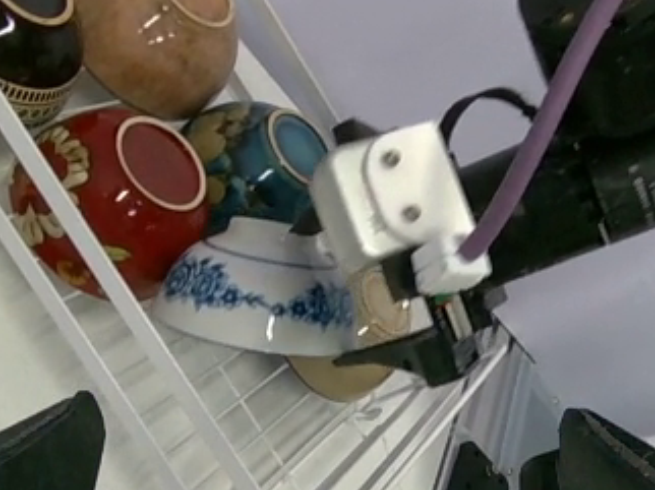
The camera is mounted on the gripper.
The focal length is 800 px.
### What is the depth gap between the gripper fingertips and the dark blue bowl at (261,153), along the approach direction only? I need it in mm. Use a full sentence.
The approach-axis offset between the TCP and the dark blue bowl at (261,153) is 332 mm.

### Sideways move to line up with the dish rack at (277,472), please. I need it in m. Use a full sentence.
The off-center distance of the dish rack at (277,472) from the gripper centerline is 0.054 m left.

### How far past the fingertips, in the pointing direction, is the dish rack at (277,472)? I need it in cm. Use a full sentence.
Along the gripper's pointing direction, the dish rack at (277,472) lies ahead of the fingertips by 19.6 cm.

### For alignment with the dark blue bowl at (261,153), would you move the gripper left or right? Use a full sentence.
Aligning the TCP with the dark blue bowl at (261,153) requires a shift to the left.

